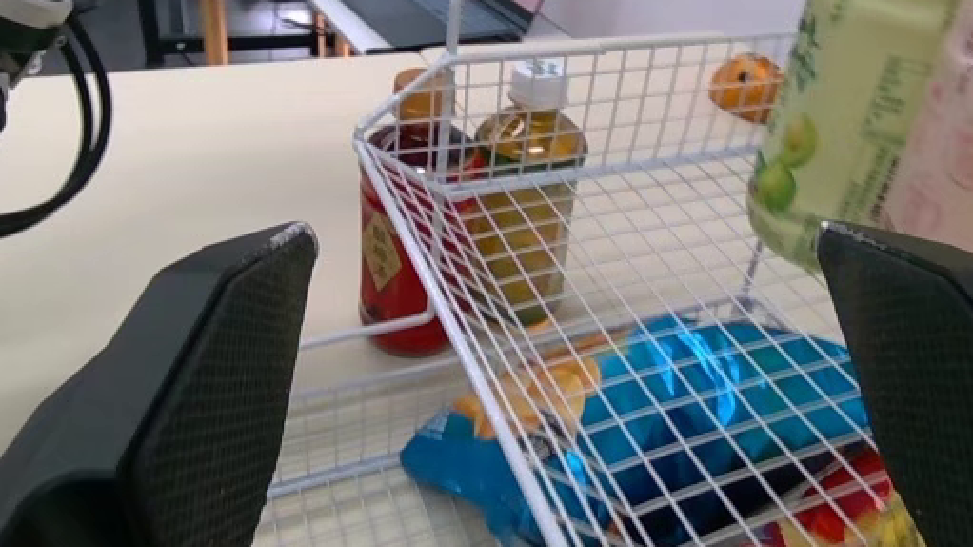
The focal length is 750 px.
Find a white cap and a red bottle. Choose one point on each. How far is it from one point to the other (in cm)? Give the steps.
White cap: pixel (537, 82), depth ≈ 36.6 cm
Red bottle: pixel (393, 292), depth ≈ 38.3 cm
Offset in the image plane ≈ 12.9 cm
Depth offset = 38.3 - 36.6 = 1.7 cm
Straight-line distance = √(offset in the image plane² + depth offset²) = √(12.9² + 1.7²) = 13.0 cm
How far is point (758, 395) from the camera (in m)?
0.29
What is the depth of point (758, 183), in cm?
28.0
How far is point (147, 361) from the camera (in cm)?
6.3
